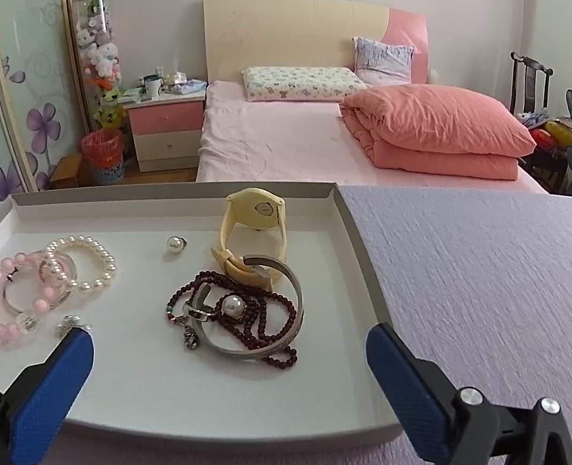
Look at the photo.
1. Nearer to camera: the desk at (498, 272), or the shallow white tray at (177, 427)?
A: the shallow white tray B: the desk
A
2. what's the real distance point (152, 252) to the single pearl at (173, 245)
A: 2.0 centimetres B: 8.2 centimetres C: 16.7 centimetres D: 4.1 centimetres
A
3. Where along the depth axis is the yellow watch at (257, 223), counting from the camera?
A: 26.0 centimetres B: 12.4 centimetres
A
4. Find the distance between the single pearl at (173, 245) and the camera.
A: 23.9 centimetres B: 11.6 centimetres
A
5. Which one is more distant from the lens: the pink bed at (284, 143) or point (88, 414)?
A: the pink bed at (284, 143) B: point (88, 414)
A
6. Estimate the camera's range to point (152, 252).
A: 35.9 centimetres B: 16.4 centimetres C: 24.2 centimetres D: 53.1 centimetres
C
